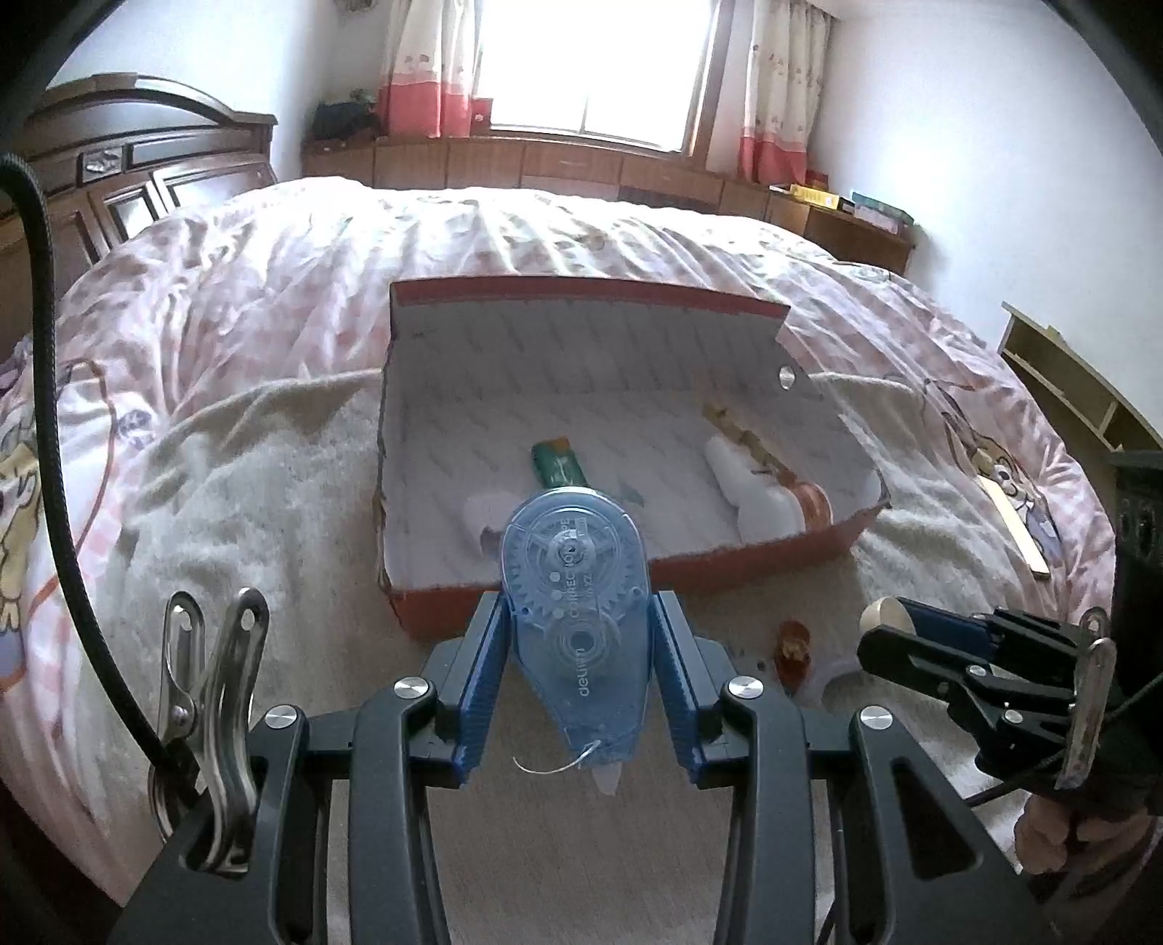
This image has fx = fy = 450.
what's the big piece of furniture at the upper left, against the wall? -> a dark wooden headboard
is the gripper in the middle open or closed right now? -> closed around an object
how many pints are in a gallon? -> there are 8 pints in a gallon.
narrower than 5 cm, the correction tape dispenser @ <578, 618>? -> yes
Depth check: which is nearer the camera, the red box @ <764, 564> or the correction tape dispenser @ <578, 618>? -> the correction tape dispenser
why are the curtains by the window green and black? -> they're actually whitish with a red band along the bottom.
